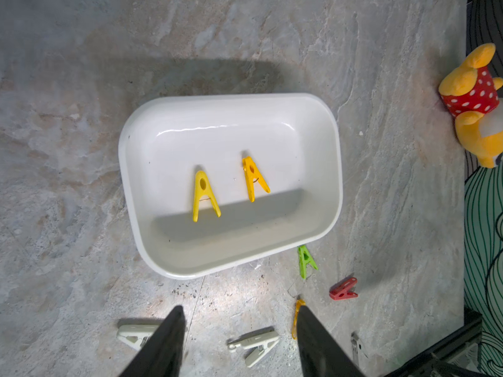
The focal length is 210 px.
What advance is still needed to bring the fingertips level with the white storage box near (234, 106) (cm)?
18.4 cm
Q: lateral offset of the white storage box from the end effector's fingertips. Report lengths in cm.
0.8 cm left
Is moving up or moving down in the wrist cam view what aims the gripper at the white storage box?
up
